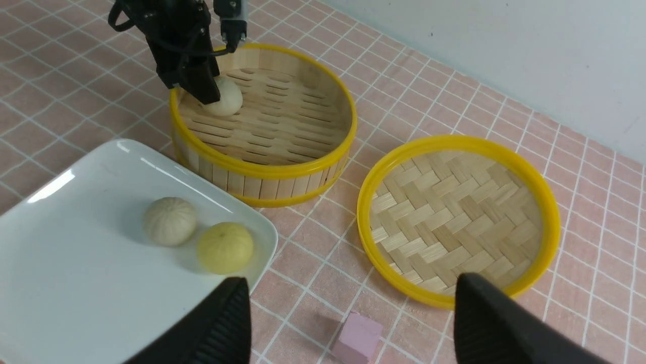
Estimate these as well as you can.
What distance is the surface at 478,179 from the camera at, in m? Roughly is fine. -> 0.57 m
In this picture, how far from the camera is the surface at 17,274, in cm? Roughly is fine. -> 43 cm
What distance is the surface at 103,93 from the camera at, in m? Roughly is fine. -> 0.60 m
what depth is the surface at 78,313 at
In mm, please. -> 417 mm
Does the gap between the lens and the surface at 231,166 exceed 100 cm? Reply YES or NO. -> NO
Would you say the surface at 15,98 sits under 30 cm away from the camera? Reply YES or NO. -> NO
